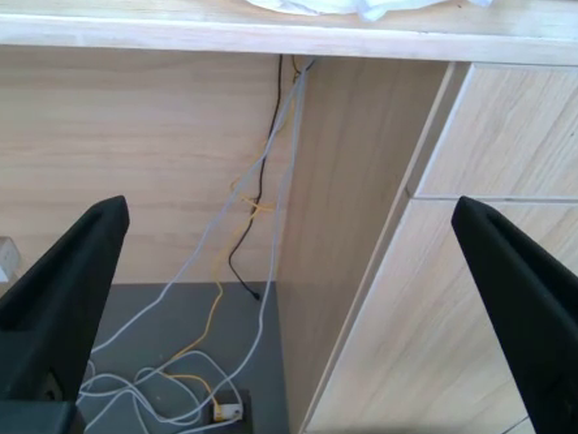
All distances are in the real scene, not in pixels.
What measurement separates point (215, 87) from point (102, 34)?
50.4 cm

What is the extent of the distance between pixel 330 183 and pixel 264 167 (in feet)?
0.93

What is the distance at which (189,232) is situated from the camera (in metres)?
1.03

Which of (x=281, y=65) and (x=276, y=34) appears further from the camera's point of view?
(x=281, y=65)

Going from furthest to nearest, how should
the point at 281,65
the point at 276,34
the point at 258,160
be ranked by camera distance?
the point at 258,160
the point at 281,65
the point at 276,34

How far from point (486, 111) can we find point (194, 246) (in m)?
0.84

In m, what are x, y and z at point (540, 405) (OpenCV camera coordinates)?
(0.054, 0.041, 0.093)

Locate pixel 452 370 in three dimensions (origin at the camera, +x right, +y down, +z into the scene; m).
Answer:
(0.247, 0.234, 0.650)

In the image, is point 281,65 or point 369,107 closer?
point 369,107

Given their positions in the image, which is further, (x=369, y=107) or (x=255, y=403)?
(x=255, y=403)

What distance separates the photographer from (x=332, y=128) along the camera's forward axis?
62.1 centimetres

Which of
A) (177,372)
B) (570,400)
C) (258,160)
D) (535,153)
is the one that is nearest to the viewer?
(570,400)

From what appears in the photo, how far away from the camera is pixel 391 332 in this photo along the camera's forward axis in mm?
555

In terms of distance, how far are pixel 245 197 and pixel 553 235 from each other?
2.020 feet

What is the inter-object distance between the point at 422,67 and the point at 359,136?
15.6 centimetres

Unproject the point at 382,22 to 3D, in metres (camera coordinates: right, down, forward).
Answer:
(0.064, -0.134, 0.300)

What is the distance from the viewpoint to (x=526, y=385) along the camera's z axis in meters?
0.10

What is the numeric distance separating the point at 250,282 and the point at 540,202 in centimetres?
84.7

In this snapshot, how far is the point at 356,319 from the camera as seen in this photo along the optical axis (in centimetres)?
53.0

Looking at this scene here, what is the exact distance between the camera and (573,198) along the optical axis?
452 mm

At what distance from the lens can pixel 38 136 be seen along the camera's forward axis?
2.597 ft

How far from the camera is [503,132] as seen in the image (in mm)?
368

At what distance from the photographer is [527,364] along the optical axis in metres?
0.10
